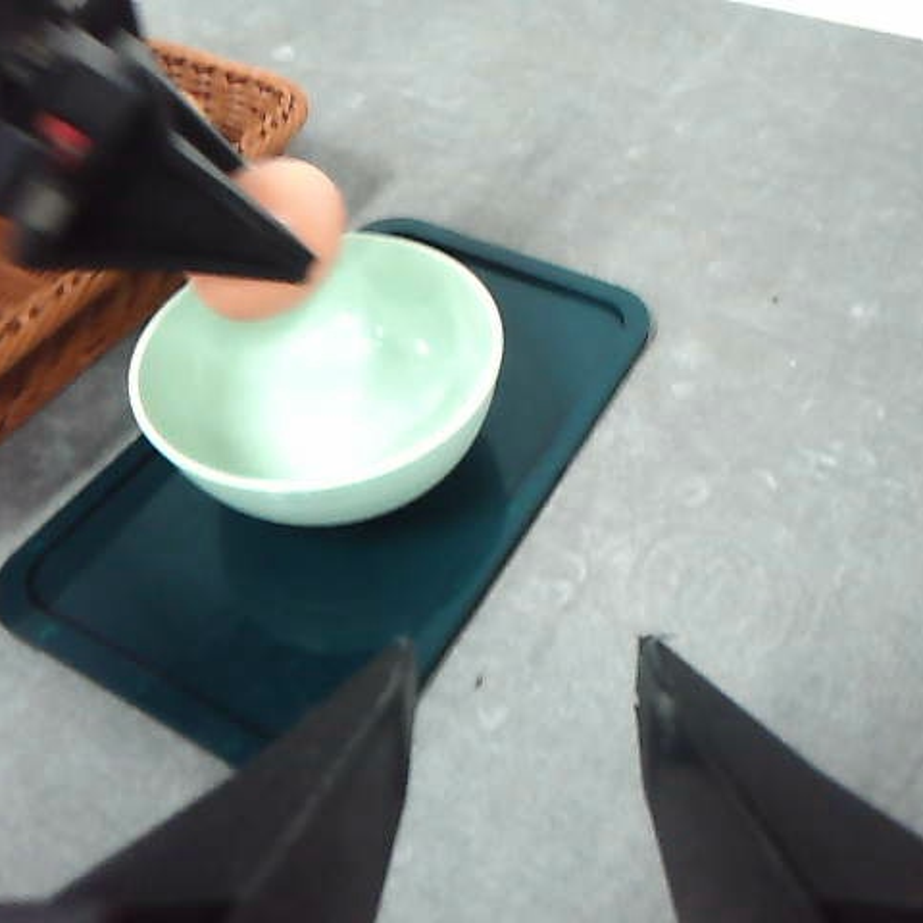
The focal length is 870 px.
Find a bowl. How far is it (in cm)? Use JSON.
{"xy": [324, 395], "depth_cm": 36.4}
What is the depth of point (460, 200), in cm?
47.5
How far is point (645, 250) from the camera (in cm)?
44.7
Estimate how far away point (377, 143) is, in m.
0.512
